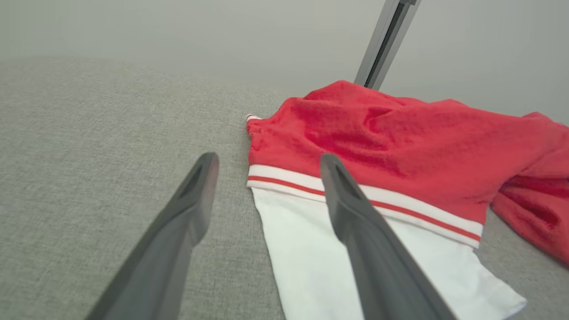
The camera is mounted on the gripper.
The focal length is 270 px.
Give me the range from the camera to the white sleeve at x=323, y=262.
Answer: 16.1 centimeters
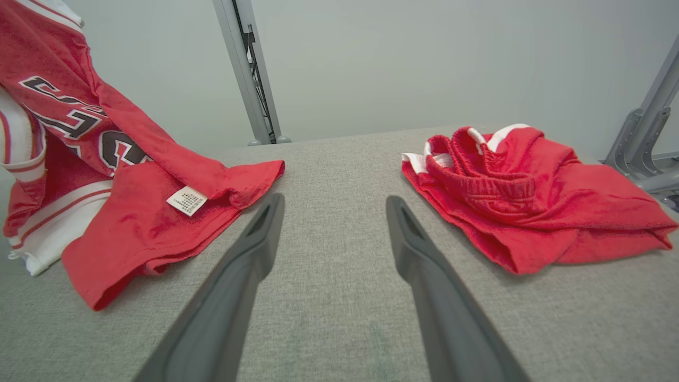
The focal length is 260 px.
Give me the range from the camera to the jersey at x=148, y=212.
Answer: 21.2 centimeters
